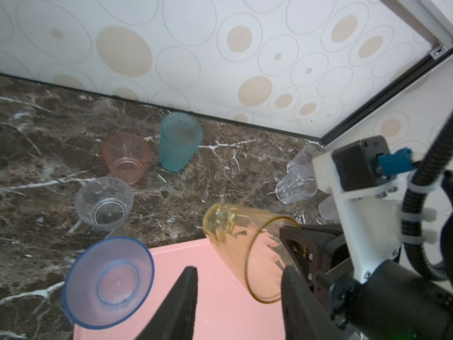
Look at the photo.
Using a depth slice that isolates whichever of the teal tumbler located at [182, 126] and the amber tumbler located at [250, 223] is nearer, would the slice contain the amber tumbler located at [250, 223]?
Yes
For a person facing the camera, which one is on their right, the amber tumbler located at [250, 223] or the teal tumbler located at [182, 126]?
The teal tumbler
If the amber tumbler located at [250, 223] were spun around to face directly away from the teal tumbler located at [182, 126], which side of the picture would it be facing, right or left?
Right
